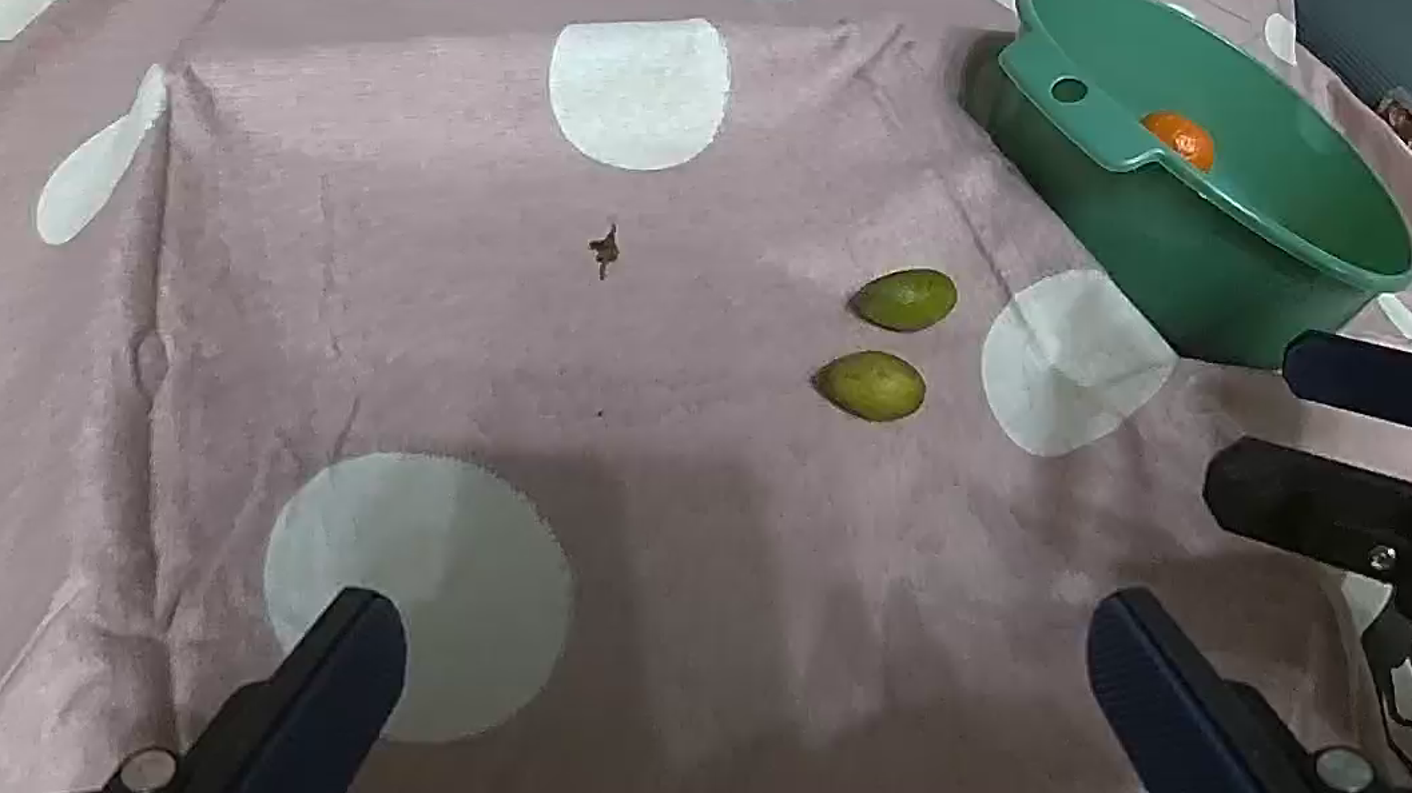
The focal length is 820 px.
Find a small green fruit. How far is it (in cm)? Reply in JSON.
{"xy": [868, 385], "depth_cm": 22.0}
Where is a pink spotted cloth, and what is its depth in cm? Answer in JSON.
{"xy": [148, 282], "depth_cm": 16.0}
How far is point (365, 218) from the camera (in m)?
0.221
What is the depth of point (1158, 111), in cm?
36.6
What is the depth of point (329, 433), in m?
0.174
